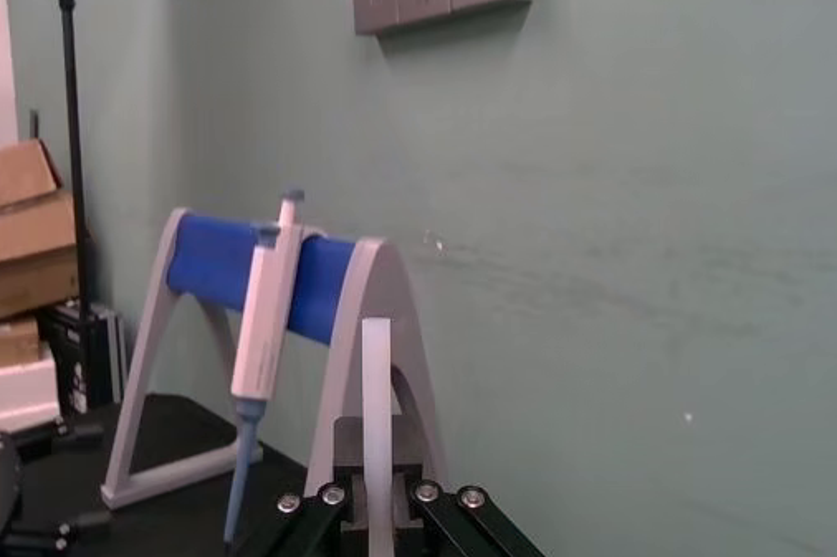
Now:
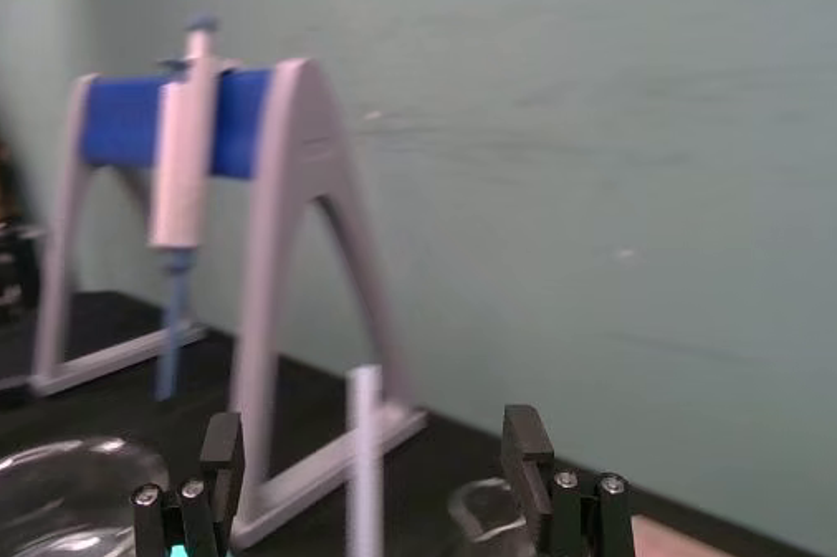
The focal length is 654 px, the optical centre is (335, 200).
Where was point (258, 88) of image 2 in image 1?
[336, 259]
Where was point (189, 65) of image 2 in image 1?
[275, 232]
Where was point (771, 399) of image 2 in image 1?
out of view
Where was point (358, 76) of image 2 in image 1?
[427, 208]
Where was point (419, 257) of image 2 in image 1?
[477, 389]
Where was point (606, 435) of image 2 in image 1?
out of view
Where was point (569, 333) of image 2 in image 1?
[628, 489]
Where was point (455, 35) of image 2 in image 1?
[523, 181]
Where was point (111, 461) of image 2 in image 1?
out of view
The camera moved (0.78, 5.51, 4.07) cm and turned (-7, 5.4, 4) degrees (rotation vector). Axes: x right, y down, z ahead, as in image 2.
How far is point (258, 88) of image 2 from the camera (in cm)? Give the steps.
In image 1: (336, 259)
Lens distortion: small
Corrected for the turn = (336, 259) rotated by (7, -5.4, -4) degrees = (276, 181)
Shift in y = 181 - 88 = 93 px
Pixels from centre = 181 - 200 = -19 px
Depth = (focal length * move down - pixels from centre * move ahead) / shift = (654 * 5.51 - (-19) * 4.07) / 93 = (3603.54 - (-77.33)) / 93 = 3680.87 / 93 = 39.6 cm
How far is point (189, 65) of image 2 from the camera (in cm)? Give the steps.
In image 1: (275, 232)
Lens distortion: small
Corrected for the turn = (275, 232) rotated by (7, -5.4, -4) degrees = (212, 158)
Shift in y = 158 - 65 = 93 px
Pixels from centre = 158 - 200 = -42 px
Depth = (focal length * move down - pixels from centre * move ahead) / shift = (654 * 5.51 - (-42) * 4.07) / 93 = (3603.54 - (-170.94)) / 93 = 3774.48 / 93 = 40.6 cm
